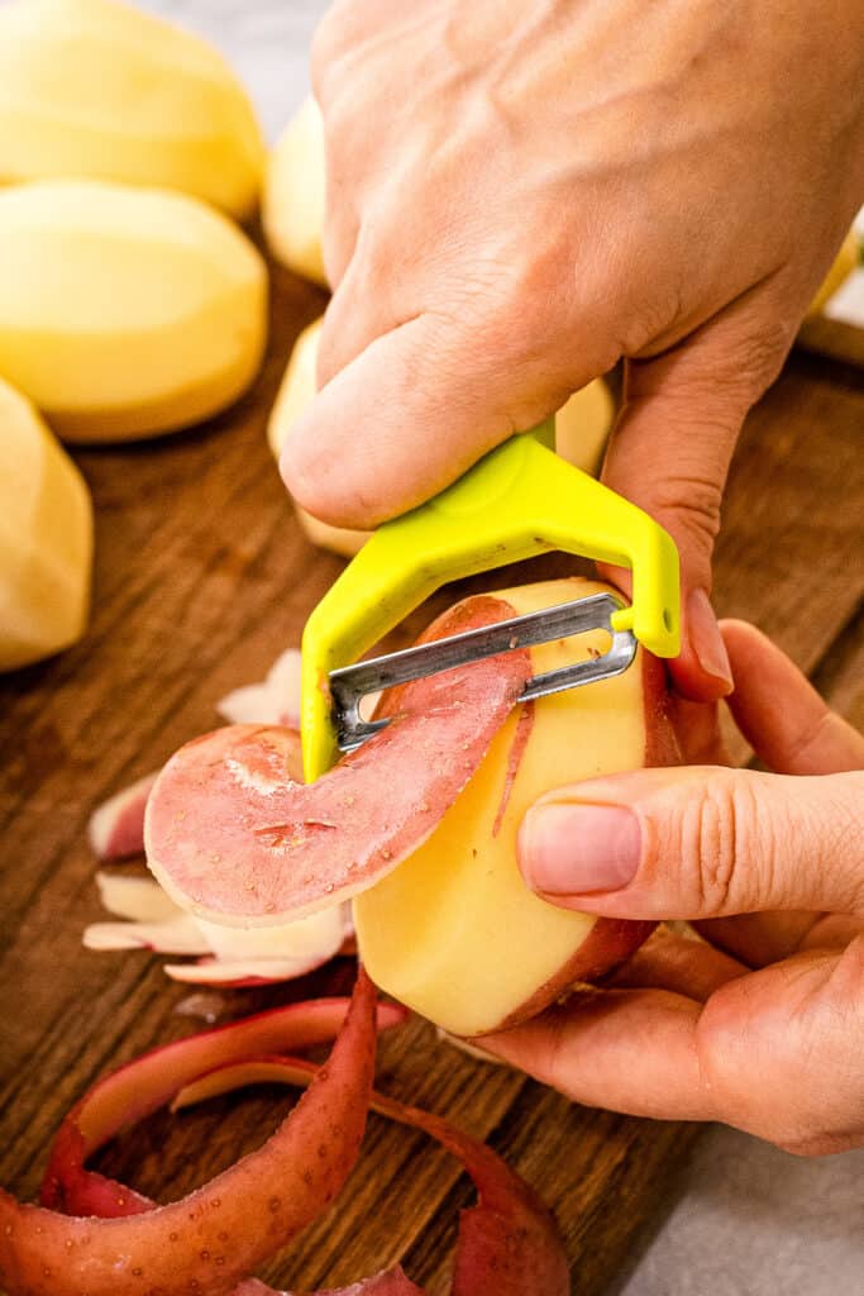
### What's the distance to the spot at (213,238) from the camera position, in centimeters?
52.3

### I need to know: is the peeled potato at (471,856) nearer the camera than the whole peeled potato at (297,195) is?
yes

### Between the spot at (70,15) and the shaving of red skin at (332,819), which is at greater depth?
spot at (70,15)

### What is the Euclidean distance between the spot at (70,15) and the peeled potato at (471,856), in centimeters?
29.8

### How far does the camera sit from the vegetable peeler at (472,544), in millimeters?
356

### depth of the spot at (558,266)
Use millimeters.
357

